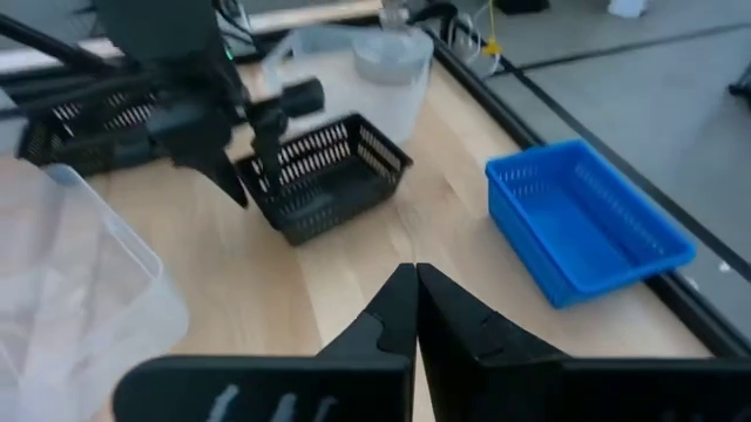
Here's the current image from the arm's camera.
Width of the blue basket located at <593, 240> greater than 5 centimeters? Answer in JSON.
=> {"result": true}
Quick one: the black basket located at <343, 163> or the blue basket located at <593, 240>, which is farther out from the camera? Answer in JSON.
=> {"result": "black basket"}
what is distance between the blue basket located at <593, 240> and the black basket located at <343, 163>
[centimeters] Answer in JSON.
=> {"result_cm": 28.2}
